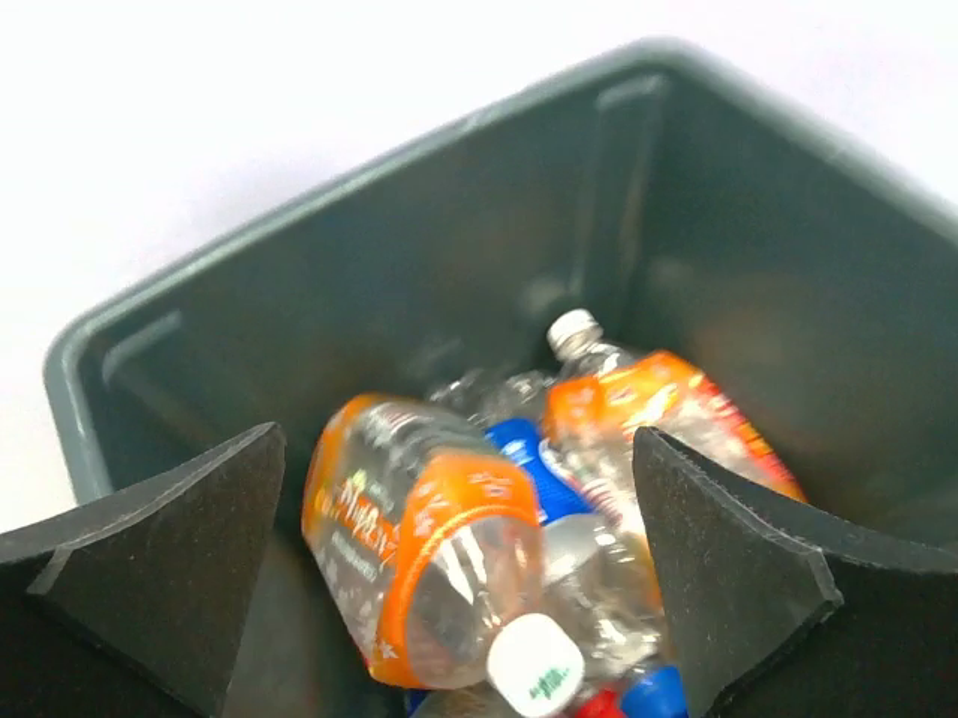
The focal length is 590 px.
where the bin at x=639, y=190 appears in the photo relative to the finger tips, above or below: above
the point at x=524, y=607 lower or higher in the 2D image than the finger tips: lower
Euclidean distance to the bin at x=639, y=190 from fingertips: 0.246 m
